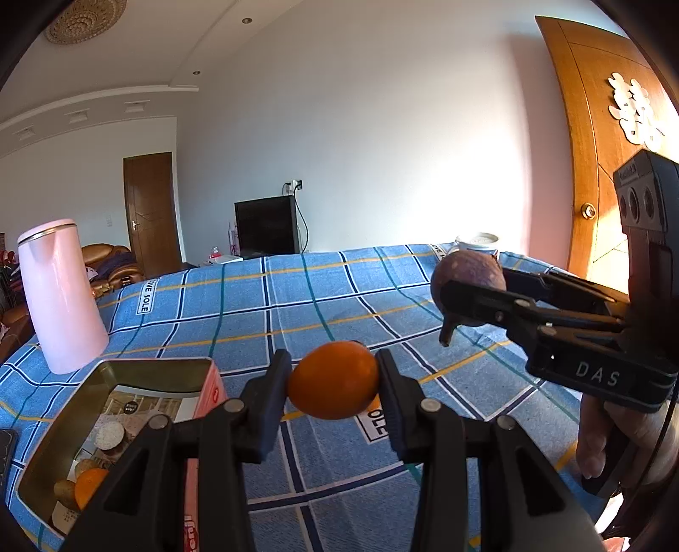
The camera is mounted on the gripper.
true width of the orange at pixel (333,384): 37 mm
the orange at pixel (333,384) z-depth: 94 mm
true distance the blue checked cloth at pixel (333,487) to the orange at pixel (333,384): 103 mm
